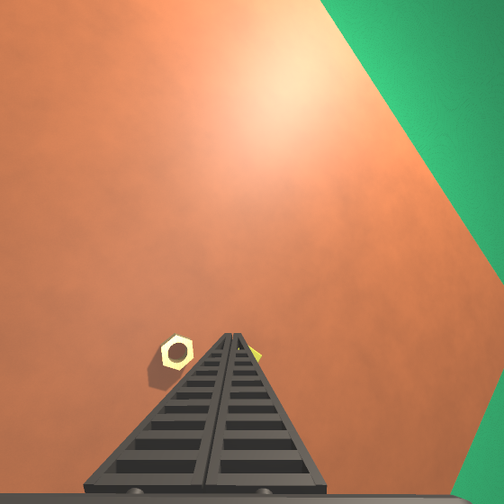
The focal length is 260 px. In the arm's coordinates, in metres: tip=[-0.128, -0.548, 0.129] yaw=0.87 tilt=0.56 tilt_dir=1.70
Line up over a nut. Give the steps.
Nut: pixel (180, 360)
Going straight down, the gripper lands at: (204, 322)
Offset right in the picture ≈ -0.023 m
Offset up in the picture ≈ -0.030 m
Picture right, in the arm's axes = (cos(yaw), sin(yaw)) = (cos(0.87), sin(0.87)) = (0.645, 0.764)
Picture up, in the arm's axes = (-sin(yaw), cos(yaw)) = (-0.764, 0.645)
Move = offset right × picture right + offset up × picture up = -0.023 × (0.645, 0.764) + (-0.030) × (-0.764, 0.645) = (0.008, -0.037) m
Goal = tip + move = (-0.128, -0.548) + (0.008, -0.037) = (-0.120, -0.585) m
Distance to move = √(0.008² + (-0.037)²) = 0.038 m
Lined up to begin with (within 0.02 m)? 0.038 ≥ 0.02, so no
